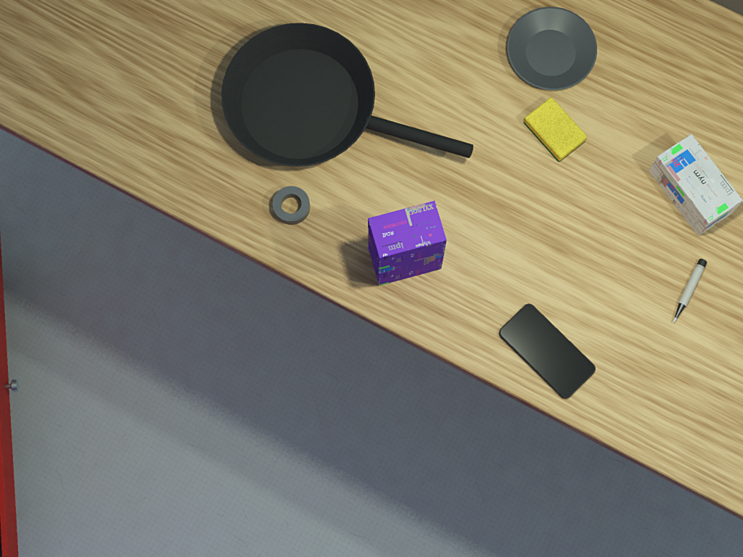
**Question:** farther from camera: the plate at 552,48 or the spot at 86,303? Answer in a sentence.
**Answer:** The spot at 86,303 is further.

**Question:** How far is the marker at 690,286 located from the box at 406,242? Tell me briefly.
**Answer:** Somewhere around 1.5 feet.

**Question:** Compute the depth difference, the spot at 385,447 minus the sponge at 555,129. Answer in a sentence.
**Answer:** That's about 2.6 feet.

